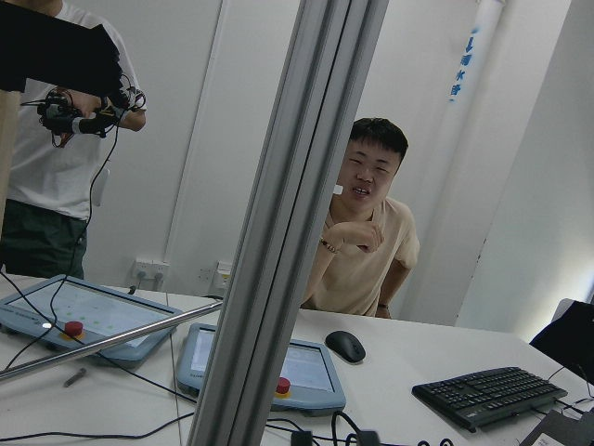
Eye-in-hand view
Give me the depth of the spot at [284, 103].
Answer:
32.6 centimeters from the camera.
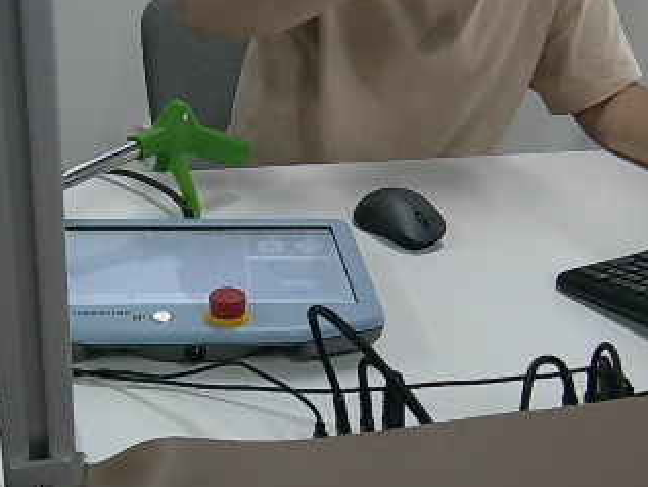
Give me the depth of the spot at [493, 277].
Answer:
90.6 centimeters from the camera.
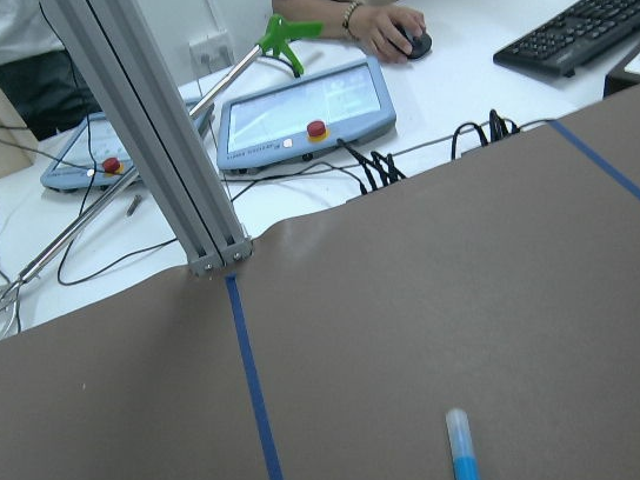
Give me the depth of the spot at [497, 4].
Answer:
108.0 centimeters from the camera.
